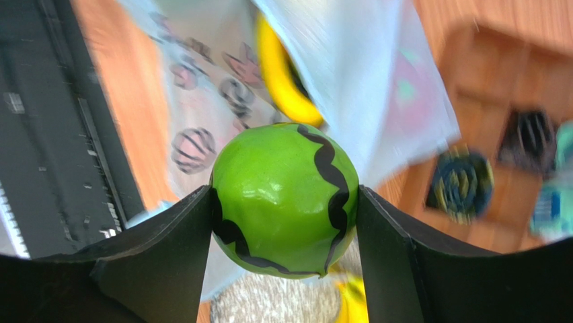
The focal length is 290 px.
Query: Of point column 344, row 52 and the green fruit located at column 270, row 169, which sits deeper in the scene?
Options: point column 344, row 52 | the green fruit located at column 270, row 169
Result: point column 344, row 52
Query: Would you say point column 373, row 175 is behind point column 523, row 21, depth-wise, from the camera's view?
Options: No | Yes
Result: No
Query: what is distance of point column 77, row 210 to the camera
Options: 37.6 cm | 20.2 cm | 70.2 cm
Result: 37.6 cm
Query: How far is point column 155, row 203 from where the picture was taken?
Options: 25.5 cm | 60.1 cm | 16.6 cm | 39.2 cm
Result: 39.2 cm
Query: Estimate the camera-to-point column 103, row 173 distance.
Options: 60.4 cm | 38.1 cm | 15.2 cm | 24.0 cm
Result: 38.1 cm
